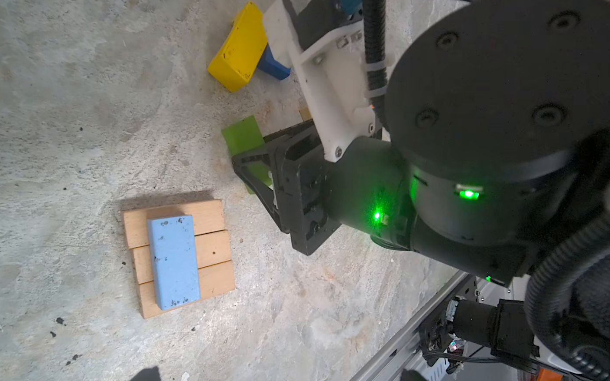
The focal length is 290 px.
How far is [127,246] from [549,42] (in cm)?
22.8

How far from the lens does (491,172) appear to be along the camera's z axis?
0.258 ft

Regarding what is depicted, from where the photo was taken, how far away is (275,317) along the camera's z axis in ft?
0.945

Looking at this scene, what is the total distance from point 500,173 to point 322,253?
0.269m

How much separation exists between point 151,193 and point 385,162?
17.1 centimetres

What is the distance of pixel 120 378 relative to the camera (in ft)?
0.636

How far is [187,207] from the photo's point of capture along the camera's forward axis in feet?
0.724

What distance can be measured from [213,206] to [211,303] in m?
0.082

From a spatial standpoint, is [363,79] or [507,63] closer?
[507,63]

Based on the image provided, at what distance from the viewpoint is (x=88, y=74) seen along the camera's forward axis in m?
0.194

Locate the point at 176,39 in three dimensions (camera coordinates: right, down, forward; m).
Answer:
(-0.105, -0.113, 0.236)

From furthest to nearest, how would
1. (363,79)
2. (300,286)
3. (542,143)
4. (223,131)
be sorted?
(300,286), (223,131), (363,79), (542,143)

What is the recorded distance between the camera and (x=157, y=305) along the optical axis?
19.6 cm

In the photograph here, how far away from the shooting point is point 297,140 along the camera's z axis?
19.0 cm

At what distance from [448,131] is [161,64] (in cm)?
22.1

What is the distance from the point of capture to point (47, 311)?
0.170 meters

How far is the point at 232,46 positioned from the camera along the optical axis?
23.7 centimetres

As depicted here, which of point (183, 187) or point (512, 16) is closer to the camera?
point (512, 16)

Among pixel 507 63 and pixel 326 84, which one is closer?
pixel 507 63

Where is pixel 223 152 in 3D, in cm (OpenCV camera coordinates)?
(-7.4, -3.0, 25.8)

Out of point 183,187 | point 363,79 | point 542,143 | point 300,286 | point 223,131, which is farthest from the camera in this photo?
point 300,286

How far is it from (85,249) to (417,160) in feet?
0.698

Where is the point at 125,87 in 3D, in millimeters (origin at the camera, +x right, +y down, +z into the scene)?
(-133, -70, 209)
